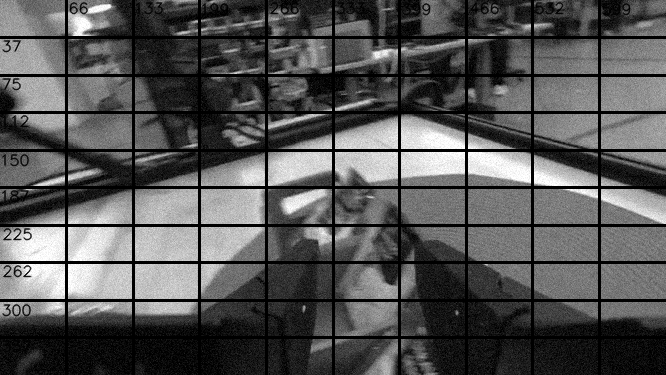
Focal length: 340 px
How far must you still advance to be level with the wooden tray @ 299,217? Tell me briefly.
0.169m more.

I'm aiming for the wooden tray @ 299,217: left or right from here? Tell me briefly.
Left, judging by the image.

